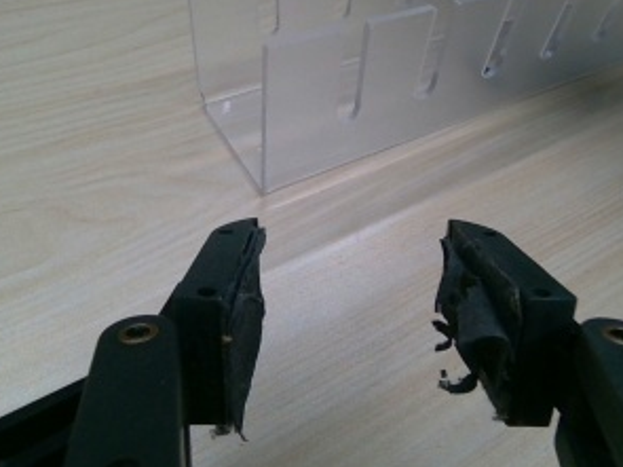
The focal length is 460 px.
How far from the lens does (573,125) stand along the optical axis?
0.240 m

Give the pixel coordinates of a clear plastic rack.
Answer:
(417, 68)

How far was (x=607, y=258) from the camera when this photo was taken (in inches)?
7.46

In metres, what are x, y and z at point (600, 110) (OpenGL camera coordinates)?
(0.159, 0.068, -0.250)

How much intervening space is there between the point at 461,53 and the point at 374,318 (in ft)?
0.370

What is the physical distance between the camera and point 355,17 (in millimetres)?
222

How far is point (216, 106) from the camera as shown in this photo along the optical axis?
0.220m

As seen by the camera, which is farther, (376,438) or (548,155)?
(548,155)

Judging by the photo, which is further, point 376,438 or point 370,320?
point 370,320

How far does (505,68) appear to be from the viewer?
8.31 inches

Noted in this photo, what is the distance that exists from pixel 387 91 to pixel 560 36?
0.332ft

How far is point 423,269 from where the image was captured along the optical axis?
0.583 feet

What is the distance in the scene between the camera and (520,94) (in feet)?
0.779

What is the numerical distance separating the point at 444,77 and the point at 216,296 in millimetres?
157

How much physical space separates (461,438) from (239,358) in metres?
0.094

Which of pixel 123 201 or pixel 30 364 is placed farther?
pixel 123 201

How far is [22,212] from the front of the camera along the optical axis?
0.581 ft

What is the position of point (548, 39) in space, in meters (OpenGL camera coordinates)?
(0.110, 0.090, -0.211)
